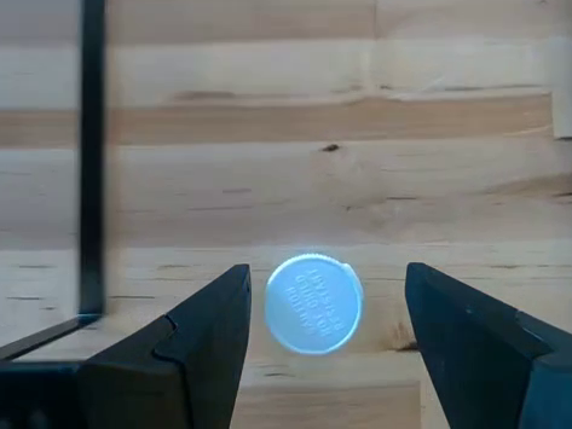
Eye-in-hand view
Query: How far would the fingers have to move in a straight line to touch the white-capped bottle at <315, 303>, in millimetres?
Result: My estimate: 10mm.
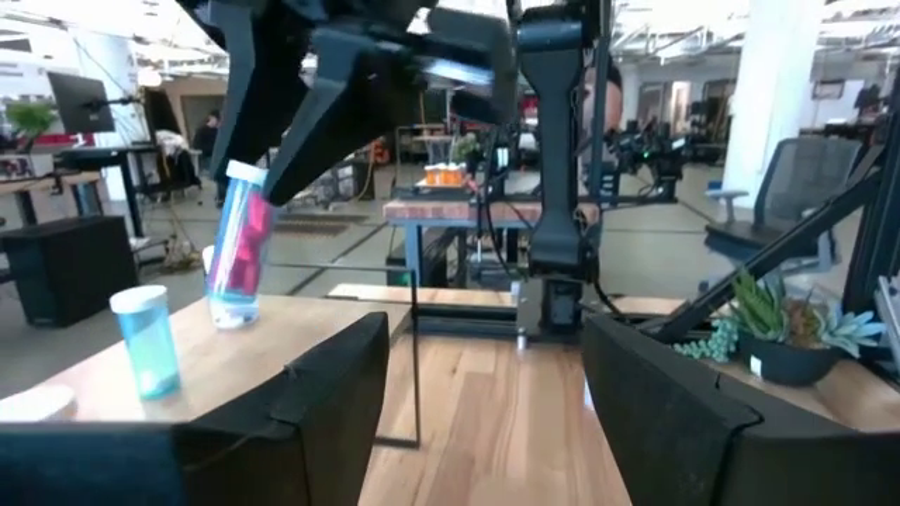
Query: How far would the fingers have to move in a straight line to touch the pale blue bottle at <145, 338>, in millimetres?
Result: My estimate: 244mm.
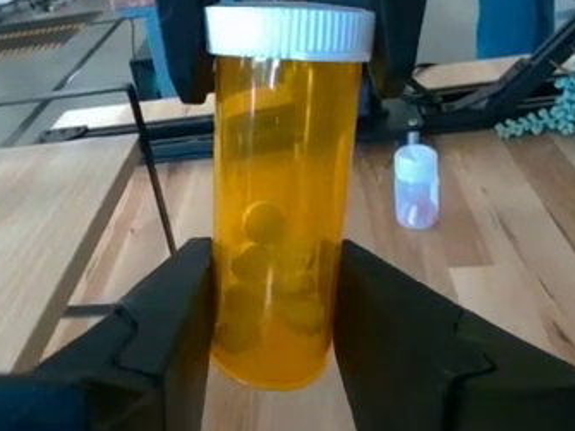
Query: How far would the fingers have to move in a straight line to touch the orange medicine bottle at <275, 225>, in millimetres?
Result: My estimate: 24mm.
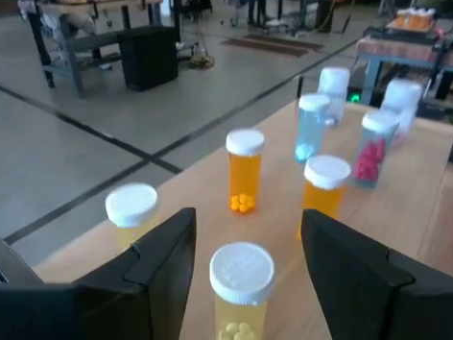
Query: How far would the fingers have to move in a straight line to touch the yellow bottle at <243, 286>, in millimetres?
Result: My estimate: 28mm.
